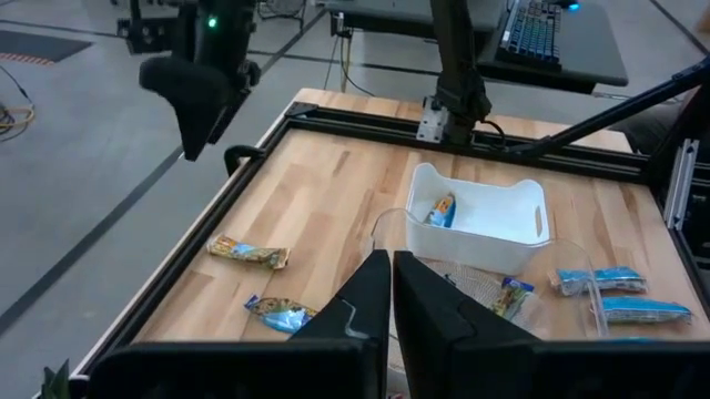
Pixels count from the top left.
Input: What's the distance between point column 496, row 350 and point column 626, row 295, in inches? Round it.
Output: roughly 23 inches
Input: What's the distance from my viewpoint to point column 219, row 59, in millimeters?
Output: roughly 335 millimeters
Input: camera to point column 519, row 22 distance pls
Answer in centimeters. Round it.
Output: roughly 101 centimeters
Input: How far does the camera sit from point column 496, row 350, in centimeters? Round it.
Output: roughly 4 centimeters
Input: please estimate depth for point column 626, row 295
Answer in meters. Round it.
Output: roughly 0.50 meters
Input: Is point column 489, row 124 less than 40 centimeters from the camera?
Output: nope
